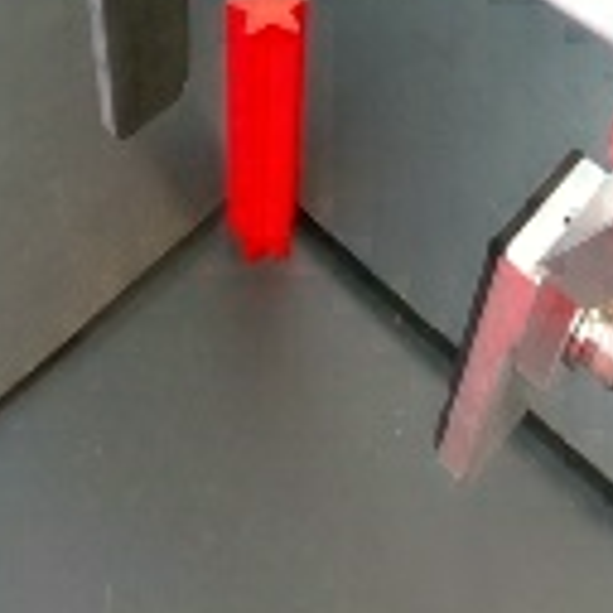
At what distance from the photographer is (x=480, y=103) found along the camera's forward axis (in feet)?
1.201

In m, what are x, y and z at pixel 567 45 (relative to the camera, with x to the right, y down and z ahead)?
(0.114, -0.086, 0.353)

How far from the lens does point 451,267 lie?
364 millimetres

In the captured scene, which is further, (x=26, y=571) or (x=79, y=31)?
(x=79, y=31)

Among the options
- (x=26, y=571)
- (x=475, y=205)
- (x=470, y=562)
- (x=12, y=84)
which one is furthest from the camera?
(x=475, y=205)

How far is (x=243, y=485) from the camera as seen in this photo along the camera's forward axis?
32.6 cm

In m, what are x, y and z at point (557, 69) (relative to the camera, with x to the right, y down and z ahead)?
(0.110, -0.078, 0.353)

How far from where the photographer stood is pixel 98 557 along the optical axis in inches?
11.89

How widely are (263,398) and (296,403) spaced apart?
16 mm

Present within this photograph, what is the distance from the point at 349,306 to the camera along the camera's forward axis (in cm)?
38.3

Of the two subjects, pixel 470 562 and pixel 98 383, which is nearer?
pixel 470 562

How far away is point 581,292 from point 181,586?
0.750ft

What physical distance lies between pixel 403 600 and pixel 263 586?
2.24 inches

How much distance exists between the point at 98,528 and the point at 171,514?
0.031 meters

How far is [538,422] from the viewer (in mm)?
353

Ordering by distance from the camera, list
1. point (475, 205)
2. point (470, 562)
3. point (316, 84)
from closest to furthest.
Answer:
point (470, 562) < point (475, 205) < point (316, 84)

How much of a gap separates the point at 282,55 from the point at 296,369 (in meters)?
0.107

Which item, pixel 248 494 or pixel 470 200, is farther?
pixel 470 200

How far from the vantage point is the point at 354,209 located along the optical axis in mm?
388

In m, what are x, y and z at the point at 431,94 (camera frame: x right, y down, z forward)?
(0.059, -0.075, 0.376)

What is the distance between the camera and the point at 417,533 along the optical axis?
1.052ft

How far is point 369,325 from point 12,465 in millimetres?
176

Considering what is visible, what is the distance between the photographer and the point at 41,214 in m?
0.343
